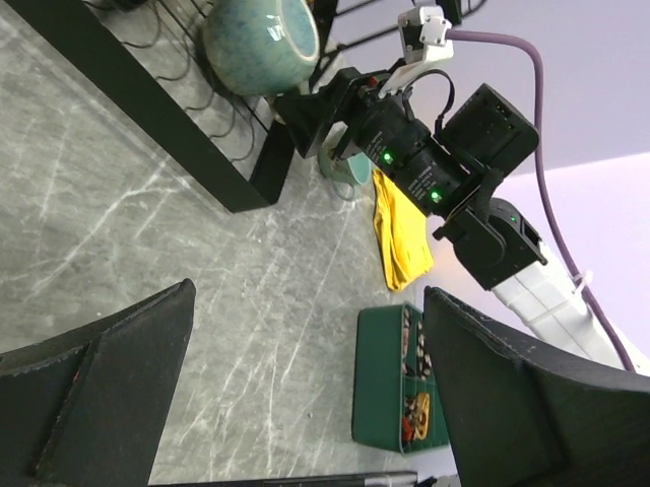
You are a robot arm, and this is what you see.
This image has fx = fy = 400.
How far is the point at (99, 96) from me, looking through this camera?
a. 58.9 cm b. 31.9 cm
b. 31.9 cm
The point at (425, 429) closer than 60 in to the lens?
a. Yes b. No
a. Yes
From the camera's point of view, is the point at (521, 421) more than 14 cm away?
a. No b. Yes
a. No
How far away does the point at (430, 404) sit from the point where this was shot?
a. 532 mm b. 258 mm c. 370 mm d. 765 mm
d. 765 mm
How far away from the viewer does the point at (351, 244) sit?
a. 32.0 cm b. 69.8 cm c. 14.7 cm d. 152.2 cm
b. 69.8 cm
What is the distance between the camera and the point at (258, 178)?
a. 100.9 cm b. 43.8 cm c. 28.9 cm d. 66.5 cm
b. 43.8 cm
